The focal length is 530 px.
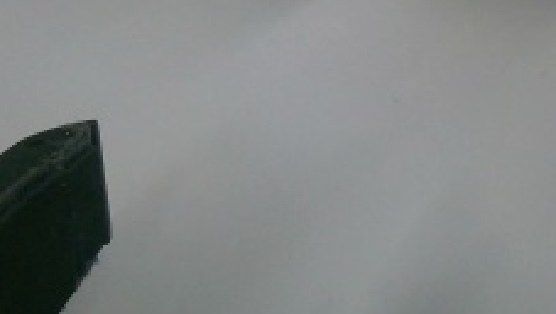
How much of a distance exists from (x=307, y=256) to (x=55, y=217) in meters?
0.108

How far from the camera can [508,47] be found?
0.799ft

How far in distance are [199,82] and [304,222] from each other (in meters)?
0.077

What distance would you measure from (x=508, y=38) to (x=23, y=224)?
9.40 inches

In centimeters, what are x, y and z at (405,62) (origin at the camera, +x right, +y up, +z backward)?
(5.8, 4.3, -23.3)

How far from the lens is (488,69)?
0.233 m

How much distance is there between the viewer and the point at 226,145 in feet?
0.656

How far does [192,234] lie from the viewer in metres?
0.177

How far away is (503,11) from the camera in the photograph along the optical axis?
0.857 ft

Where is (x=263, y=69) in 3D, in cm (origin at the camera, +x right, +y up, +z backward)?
(-0.6, 3.7, -22.7)

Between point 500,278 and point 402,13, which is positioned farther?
point 402,13

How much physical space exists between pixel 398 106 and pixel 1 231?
0.570ft

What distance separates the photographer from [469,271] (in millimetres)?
172

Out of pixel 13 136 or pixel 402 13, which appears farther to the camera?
pixel 402 13

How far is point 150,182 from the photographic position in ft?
0.619

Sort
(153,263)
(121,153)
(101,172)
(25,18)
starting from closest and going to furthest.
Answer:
(101,172), (153,263), (121,153), (25,18)

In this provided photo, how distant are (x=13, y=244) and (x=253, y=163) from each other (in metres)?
0.130

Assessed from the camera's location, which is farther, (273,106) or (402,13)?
(402,13)

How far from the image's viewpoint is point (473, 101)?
8.66 inches

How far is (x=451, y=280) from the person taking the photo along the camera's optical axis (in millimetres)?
169

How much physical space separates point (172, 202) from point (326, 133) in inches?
2.48

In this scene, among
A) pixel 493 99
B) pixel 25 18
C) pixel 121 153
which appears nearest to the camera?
pixel 121 153

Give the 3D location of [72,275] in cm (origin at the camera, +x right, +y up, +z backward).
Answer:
(-3.0, -1.7, -8.2)
